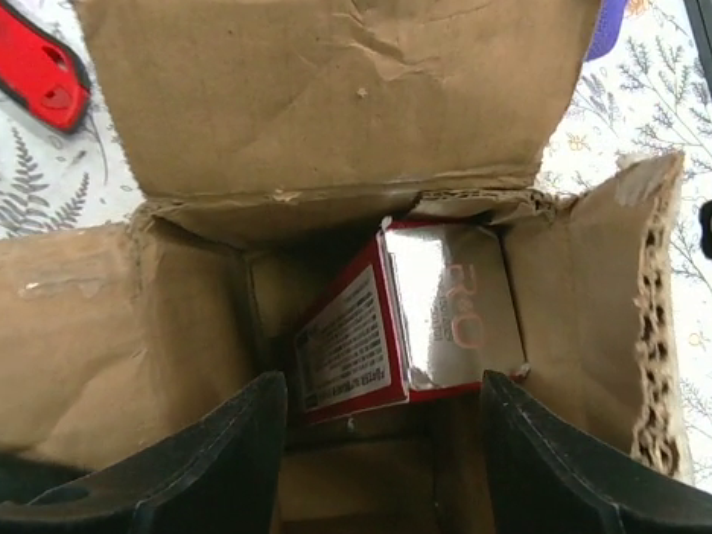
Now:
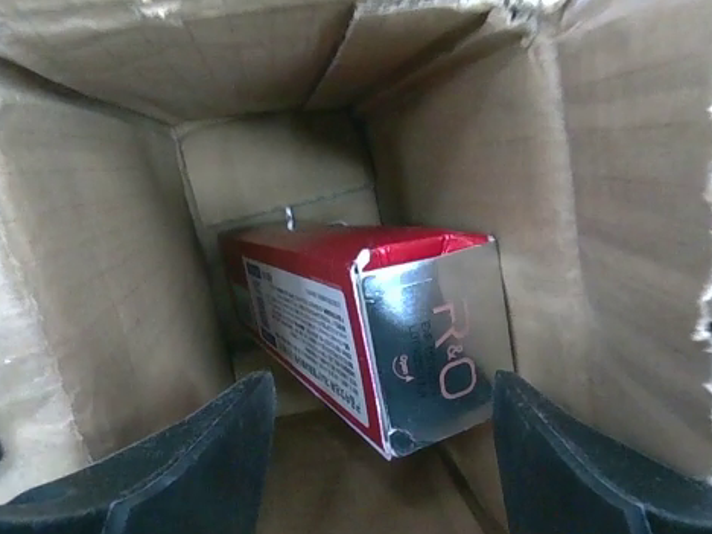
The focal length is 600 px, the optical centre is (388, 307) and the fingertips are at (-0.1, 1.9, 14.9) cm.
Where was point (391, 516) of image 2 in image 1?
out of view
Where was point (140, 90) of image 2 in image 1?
[242, 233]
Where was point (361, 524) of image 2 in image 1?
out of view
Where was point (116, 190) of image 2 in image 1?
[212, 309]
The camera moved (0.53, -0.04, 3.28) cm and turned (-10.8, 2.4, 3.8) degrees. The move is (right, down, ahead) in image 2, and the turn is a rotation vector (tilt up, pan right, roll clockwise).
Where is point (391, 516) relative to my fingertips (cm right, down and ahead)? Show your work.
Match in image 1: out of view, so can't triangulate
Estimated depth: about 22.1 cm
Right of the camera = (x - centre x) * depth / focal length = (391 - 388) * 22.1 / 600 = 0.1 cm
Down from the camera = (y - centre y) * depth / focal length = (516 - 307) * 22.1 / 600 = 7.7 cm
From the fingertips = (right, down, depth) - fingertips = (0.1, 7.7, 22.1) - (-0.1, 1.9, 14.9) = (0.2, 5.8, 7.2) cm
Between the fingers? no
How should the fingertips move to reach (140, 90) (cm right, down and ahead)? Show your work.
Match in image 1: (242, 233)
Lens distortion: small
With the camera's turn undone = (242, 233) rotated by (10.8, -2.4, -3.8) degrees = (200, 124)
Parallax in x = 200 - 140 = 60 px
Pixels from centre = 200 - 388 = -188 px
Depth = (focal length * move right - pixels from centre * move ahead) / parallax = (600 * 0.53 - (-188) * 3.28) / 60 = (318 - (-616.64)) / 60 = 934.64 / 60 = 15.6 cm
Right of the camera = (x - centre x) * depth / focal length = (140 - 388) * 15.6 / 600 = -6.4 cm
Down from the camera = (y - centre y) * depth / focal length = (90 - 307) * 15.6 / 600 = -5.6 cm
From the fingertips = (right, down, depth) - fingertips = (-6.4, -5.6, 15.6) - (-0.1, 1.9, 14.9) = (-6.3, -7.5, 0.7) cm
Between the fingers? no
